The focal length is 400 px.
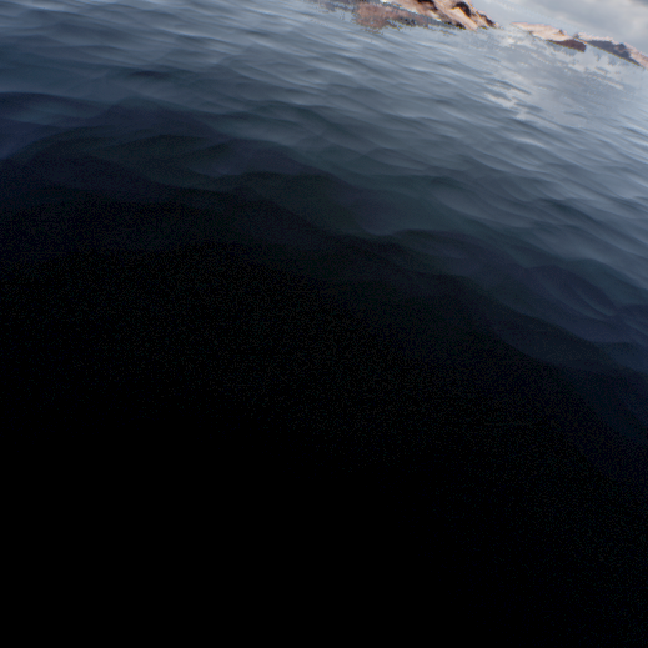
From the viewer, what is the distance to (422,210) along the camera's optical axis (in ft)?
72.7

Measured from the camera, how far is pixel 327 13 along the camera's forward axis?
2303 inches

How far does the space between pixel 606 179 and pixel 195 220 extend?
3830 cm

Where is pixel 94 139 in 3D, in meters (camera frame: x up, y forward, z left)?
(8.66, 18.10, 10.71)

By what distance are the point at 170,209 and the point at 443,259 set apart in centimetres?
1255

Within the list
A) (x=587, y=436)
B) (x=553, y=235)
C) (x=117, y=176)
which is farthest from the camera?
(x=553, y=235)

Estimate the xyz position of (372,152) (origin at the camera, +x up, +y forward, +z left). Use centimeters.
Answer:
(1140, 2592, -320)

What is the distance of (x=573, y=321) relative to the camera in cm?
1854

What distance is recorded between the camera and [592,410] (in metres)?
14.8

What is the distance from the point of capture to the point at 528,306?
18375mm

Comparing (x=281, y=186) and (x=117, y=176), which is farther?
(x=281, y=186)

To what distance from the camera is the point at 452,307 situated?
1675 cm

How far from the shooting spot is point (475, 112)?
133 ft

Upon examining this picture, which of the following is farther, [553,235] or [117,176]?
[553,235]

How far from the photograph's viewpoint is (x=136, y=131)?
1962 cm

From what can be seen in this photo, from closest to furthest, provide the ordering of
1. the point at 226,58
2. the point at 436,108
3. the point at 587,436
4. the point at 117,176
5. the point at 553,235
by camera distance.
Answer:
the point at 587,436, the point at 117,176, the point at 553,235, the point at 226,58, the point at 436,108

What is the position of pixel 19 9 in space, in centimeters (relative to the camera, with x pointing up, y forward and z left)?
(2200, 2661, 2125)

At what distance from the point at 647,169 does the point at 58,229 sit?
181ft

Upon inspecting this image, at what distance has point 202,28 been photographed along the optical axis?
3544 centimetres

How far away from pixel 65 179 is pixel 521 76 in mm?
75081

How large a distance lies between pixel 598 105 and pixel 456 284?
235 ft

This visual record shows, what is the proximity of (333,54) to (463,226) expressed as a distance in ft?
103
